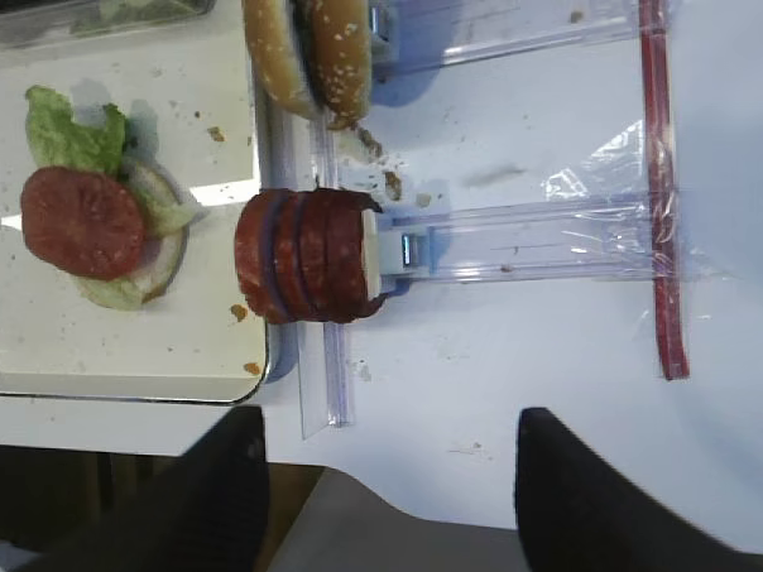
Seen from the wrist camera, the red strip is offset from the fingertips by 0.12 metres right.
